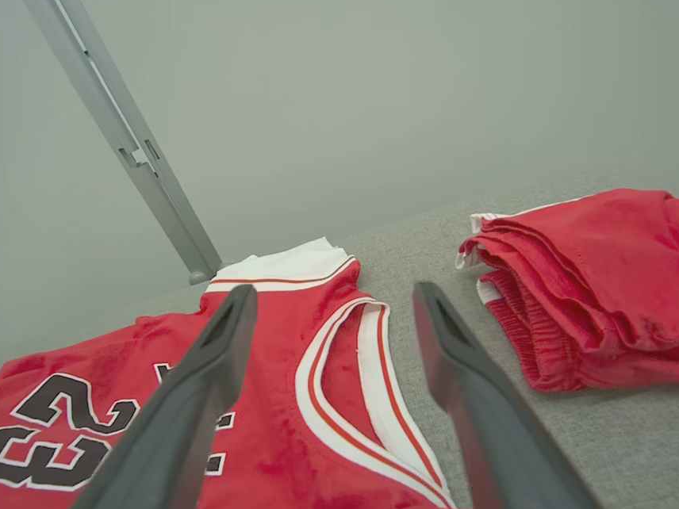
The camera's distance to the point at x=565, y=246 comes out to 217 mm.
Between the point at x=675, y=506 and the point at x=343, y=374, the greater distance from the camera belongs to the point at x=343, y=374.
The camera sees the point at x=399, y=427 at a depth of 217 mm.
From the viewpoint of this photo, the point at x=79, y=472 is 215 mm away.
